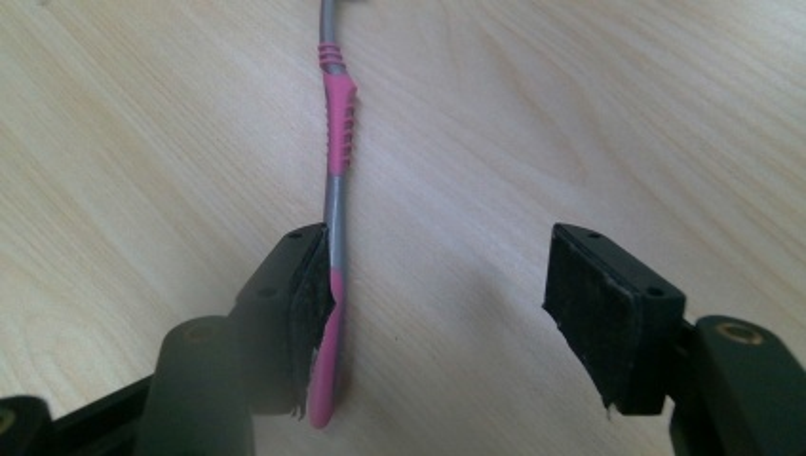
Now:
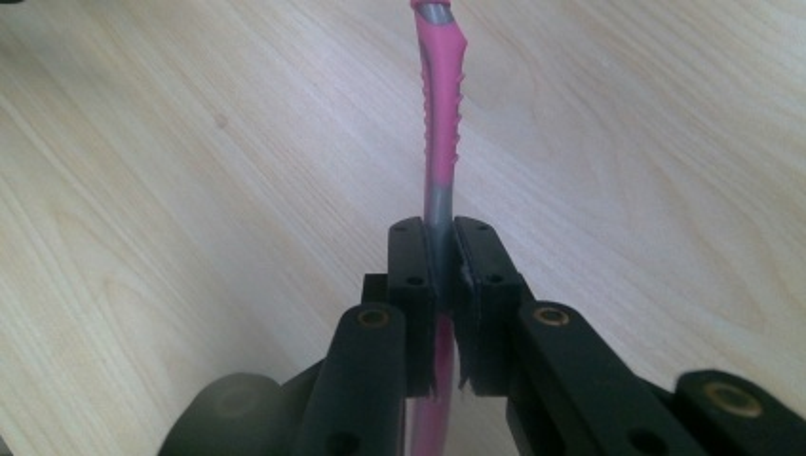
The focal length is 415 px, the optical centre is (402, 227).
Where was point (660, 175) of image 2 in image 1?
[492, 43]
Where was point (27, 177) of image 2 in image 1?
out of view
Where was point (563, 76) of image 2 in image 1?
out of view
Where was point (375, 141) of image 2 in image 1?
[209, 19]
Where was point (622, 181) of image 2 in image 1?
[455, 49]
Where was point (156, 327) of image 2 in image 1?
out of view
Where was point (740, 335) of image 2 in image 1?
[567, 190]
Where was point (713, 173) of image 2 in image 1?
[542, 40]
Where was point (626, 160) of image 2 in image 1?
[459, 30]
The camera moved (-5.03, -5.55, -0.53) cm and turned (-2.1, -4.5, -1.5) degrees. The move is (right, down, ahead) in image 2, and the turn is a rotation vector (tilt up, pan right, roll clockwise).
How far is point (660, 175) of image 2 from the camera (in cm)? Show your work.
Match in image 1: (492, 43)
Lens distortion: small
Without the rotation = (492, 43) rotated by (2.1, 4.5, 1.5) degrees = (534, 23)
Disparity in y = 23 - 175 = -152 px
Pixels from centre = 23 - 227 = -204 px
Depth = (focal length * move down - pixels from centre * move ahead) / disparity = (415 * (-5.55) - (-204) * (-0.53)) / (-152) = (-2303.25 - 108.12) / (-152) = -2411.37 / (-152) = 15.9 cm
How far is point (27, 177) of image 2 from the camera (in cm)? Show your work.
Match in image 1: out of view, so can't triangulate
Estimated depth: about 18.5 cm
